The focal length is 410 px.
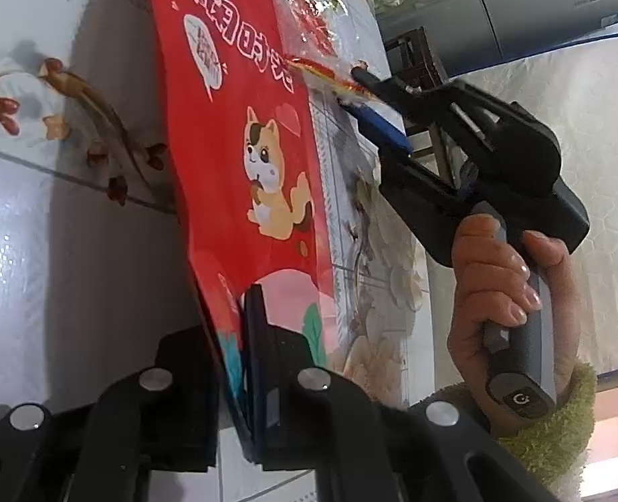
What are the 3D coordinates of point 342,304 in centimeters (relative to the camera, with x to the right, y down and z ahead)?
(1.8, 2.8, 21.4)

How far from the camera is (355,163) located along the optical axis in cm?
27.2

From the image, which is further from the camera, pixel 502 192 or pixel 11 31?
pixel 502 192

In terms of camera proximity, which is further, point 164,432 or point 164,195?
point 164,195

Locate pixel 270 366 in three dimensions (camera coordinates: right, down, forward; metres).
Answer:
(-0.007, 0.025, 0.086)

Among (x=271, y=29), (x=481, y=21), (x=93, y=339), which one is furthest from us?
(x=481, y=21)

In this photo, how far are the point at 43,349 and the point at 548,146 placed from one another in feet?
0.840

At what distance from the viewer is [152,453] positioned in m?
0.063

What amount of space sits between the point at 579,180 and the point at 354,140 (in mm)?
1646

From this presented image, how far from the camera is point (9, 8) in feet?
0.249

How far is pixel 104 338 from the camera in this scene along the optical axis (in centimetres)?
9.4

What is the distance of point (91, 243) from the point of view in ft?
0.311

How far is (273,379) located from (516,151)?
21.2cm

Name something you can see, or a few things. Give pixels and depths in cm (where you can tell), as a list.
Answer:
- wrapper (312,7)
- large red snack bag (245,99): 14.4 cm

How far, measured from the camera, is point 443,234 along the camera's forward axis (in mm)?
274

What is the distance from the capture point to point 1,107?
0.075 m

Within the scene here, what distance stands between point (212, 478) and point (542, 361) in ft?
0.513

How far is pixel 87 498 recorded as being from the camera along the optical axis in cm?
4.5
